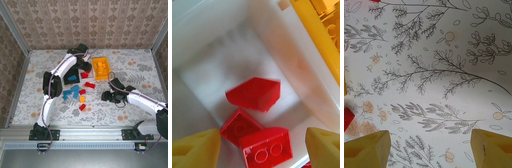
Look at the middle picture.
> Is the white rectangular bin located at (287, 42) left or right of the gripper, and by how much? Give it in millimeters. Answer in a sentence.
Compared with the fingertips, the white rectangular bin located at (287, 42) sits off to the side by 18 millimeters to the right.
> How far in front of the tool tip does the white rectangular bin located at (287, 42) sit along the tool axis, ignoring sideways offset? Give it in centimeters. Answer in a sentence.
Along where the gripper points, the separation between its tips and the white rectangular bin located at (287, 42) is 3.1 centimeters.
